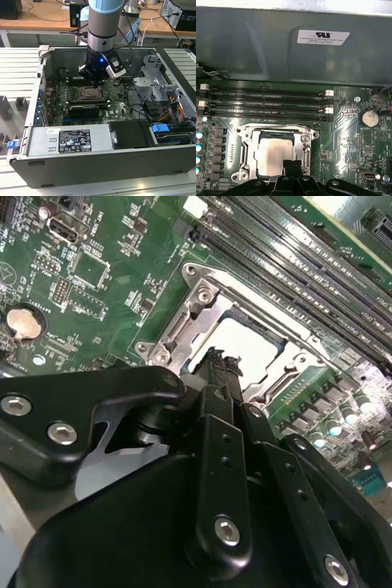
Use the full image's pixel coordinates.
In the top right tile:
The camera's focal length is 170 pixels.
### What's the actual width across the coin battery at (369, 118)?
About 0.024 meters, judging by the image.

### Estimate the camera's range to the silvery cpu cover at (247, 142).
Maybe 0.201 meters.

### How far away does the coin battery at (369, 118) sit from the point where this was shot?
Approximately 0.202 meters.

